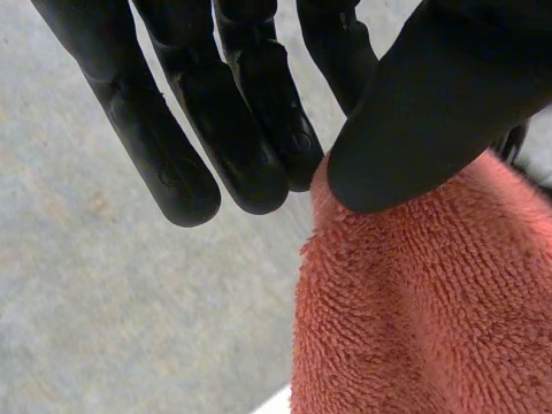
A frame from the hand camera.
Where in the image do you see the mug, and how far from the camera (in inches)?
I can't tell, because I don't see any mug.
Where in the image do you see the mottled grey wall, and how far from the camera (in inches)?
[92, 320], 27.1 inches
